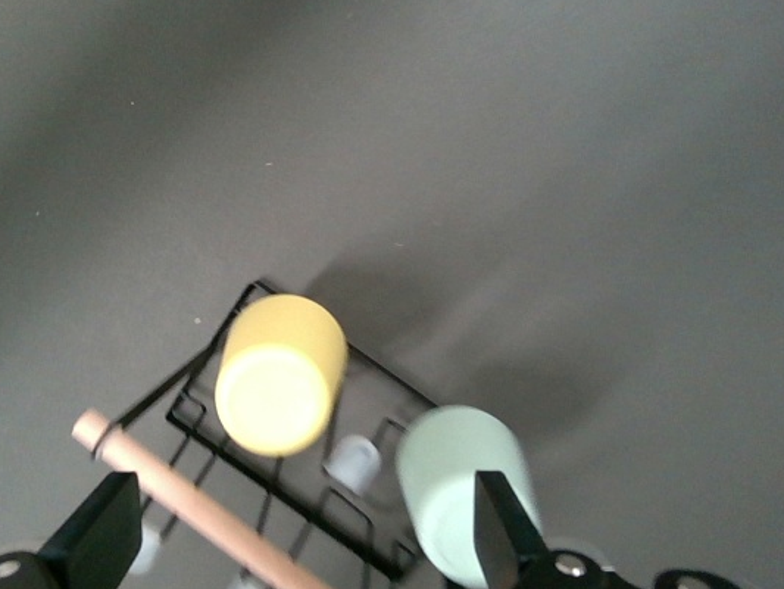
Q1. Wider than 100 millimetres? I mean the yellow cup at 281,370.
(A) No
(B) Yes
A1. A

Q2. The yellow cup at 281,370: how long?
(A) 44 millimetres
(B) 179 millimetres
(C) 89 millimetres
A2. C

